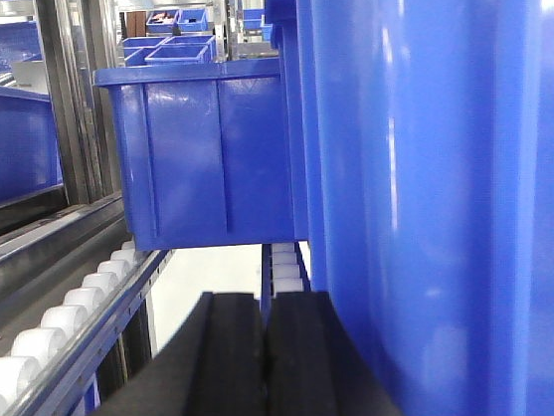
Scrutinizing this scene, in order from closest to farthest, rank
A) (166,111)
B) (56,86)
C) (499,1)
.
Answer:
(499,1), (166,111), (56,86)

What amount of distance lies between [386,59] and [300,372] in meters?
0.063

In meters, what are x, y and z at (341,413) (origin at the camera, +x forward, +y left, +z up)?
(0.074, -0.009, -0.030)

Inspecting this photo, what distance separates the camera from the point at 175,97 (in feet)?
1.538

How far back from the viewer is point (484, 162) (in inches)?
3.95

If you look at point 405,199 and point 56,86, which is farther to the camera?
point 56,86

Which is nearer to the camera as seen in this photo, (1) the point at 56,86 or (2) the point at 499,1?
(2) the point at 499,1

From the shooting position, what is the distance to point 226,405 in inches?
3.03

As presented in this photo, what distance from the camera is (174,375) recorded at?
82 millimetres

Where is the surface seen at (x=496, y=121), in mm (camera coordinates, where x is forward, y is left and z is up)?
(96, -42, 17)

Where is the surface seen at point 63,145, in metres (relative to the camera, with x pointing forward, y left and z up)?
(0.830, 0.368, 0.107)

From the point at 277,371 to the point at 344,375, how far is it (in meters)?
0.011

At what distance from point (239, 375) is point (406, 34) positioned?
0.071 meters

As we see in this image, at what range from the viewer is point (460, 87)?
0.098 metres

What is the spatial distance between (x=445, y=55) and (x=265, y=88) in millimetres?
386

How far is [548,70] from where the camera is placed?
0.318 ft

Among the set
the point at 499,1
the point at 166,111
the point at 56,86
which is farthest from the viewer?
the point at 56,86

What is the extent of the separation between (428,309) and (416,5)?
0.203ft

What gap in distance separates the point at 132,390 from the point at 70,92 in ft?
2.673

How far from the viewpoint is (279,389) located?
0.262 ft

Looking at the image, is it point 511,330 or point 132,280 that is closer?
point 511,330

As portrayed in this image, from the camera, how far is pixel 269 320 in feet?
0.333

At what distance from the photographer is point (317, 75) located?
133mm
